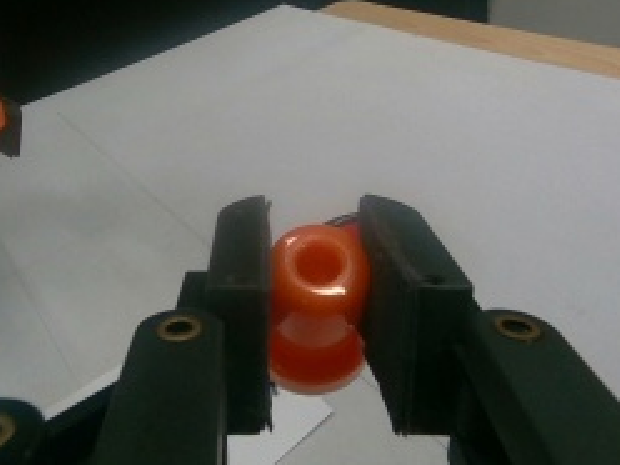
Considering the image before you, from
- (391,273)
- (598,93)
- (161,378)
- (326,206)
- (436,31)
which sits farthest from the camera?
(436,31)

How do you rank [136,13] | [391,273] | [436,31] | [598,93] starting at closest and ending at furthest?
1. [391,273]
2. [598,93]
3. [436,31]
4. [136,13]

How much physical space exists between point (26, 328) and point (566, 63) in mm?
445

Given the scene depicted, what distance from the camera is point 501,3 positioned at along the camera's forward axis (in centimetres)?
168.1

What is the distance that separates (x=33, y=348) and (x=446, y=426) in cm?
22.9

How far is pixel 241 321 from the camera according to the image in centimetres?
7.5

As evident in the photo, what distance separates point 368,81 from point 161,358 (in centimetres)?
40.1

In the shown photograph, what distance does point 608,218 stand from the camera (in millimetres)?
278

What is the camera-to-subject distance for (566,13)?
1584 mm

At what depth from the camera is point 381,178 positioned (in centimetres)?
32.8

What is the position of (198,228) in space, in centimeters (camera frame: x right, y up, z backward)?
(-6.5, 0.2, -31.1)

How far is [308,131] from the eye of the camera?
38.4 cm

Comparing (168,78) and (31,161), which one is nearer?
(31,161)

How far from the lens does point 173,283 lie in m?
0.276

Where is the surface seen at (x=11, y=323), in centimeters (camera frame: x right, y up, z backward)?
(-15.2, -4.6, -26.5)

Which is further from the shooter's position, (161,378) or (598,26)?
(598,26)

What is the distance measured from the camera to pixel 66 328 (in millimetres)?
259

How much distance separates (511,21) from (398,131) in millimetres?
1549

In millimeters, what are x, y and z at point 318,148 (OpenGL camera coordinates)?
(5, 56, -364)

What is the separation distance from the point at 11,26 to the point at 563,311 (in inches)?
24.74

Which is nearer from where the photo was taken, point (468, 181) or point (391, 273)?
point (391, 273)

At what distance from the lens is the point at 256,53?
0.512 metres

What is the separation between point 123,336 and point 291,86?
26.7cm
